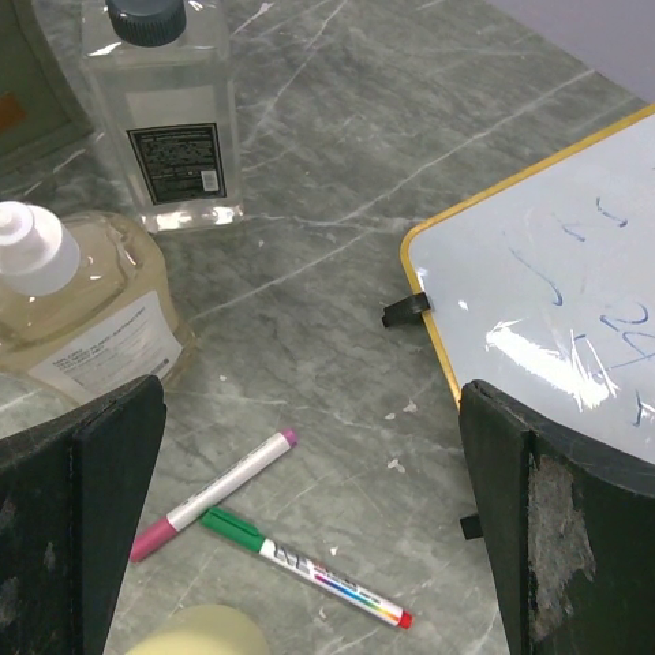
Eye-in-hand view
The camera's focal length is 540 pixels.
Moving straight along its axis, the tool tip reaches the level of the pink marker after 1.1 in.
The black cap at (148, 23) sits 7.9 in from the gripper's fingertips.
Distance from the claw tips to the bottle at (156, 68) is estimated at 7.9 in.
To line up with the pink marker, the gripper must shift left.
